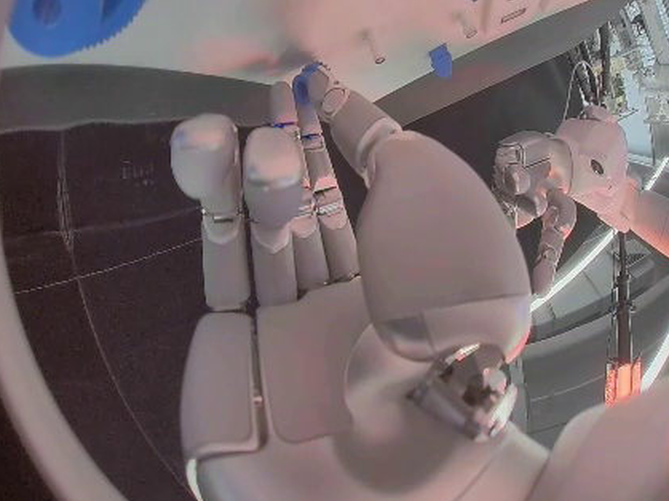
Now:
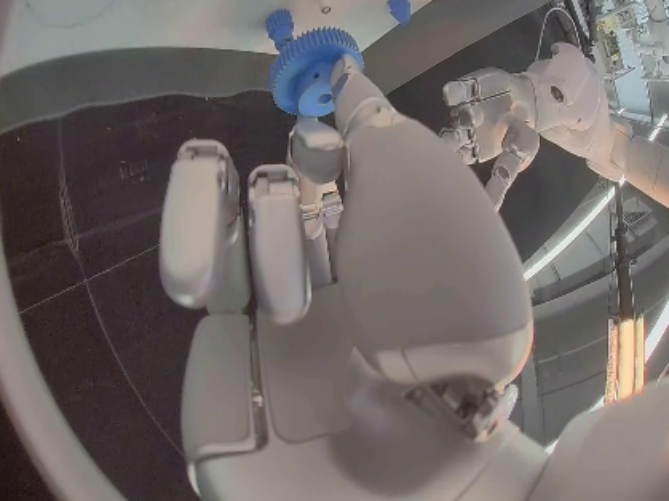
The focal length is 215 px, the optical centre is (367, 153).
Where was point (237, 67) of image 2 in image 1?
[262, 101]
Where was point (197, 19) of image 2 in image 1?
[228, 48]
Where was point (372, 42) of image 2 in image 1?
[402, 85]
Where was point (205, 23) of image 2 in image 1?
[237, 52]
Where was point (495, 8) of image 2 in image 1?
[517, 60]
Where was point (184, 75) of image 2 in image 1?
[202, 103]
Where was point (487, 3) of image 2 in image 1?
[512, 56]
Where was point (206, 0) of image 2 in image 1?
[245, 28]
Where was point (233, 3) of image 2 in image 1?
[276, 36]
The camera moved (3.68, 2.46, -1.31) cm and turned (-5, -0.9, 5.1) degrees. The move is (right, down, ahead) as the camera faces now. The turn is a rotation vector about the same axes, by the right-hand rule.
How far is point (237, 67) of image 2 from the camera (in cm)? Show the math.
Same point in image 1: (262, 101)
Lens distortion: too large to triangulate
Depth by eye ≈ 18.5 cm
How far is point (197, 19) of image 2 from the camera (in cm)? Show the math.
Same point in image 1: (228, 48)
Lens distortion: too large to triangulate
Depth by eye ≈ 10.6 cm
